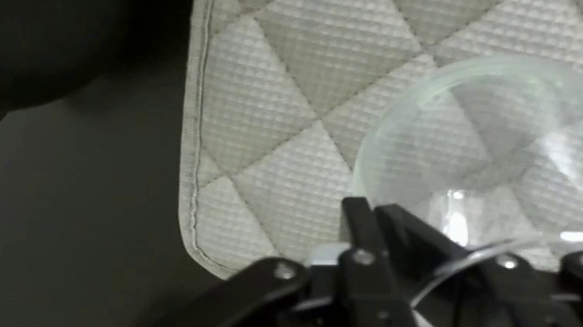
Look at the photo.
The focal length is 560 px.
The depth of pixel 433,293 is 5.2in.
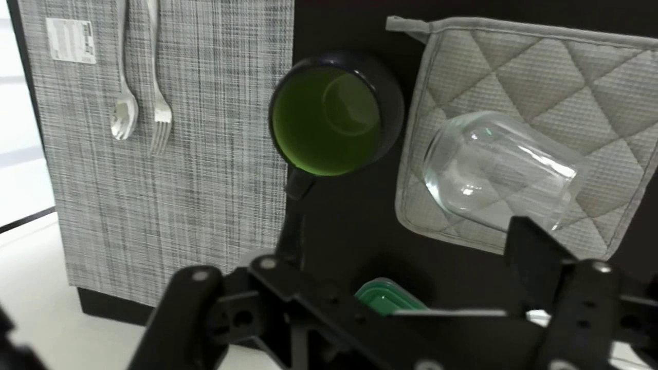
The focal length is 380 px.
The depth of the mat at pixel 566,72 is 12.3in.
